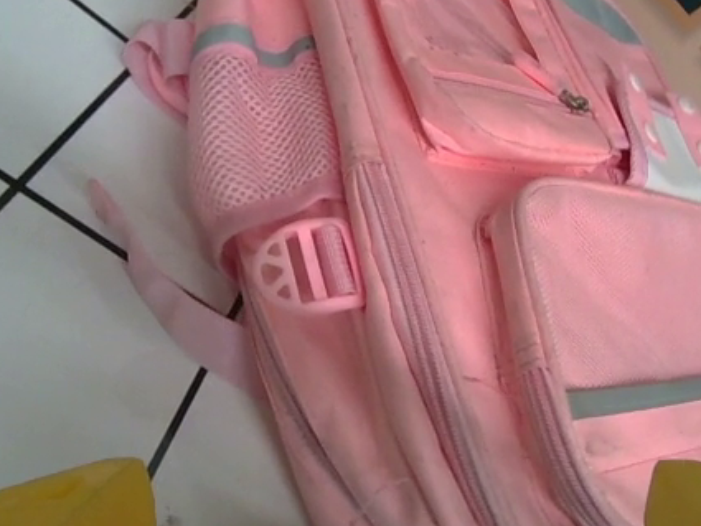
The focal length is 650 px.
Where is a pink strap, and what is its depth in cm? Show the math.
Location: (157, 55)
Opposite edges: (153, 100), (160, 21)
Apparent span = √((160 − 153)² + (100 − 21)²) = 79 px
Actual span ≈ 3.9 cm
Distance from the camera = focal length × actual span / apparent span = 650 × 3.9 / 79 = 32.1 cm
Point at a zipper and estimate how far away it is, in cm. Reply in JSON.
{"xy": [406, 294], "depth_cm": 21.8}
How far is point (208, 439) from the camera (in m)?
0.257
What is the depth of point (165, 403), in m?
0.252
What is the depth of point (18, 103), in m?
0.265
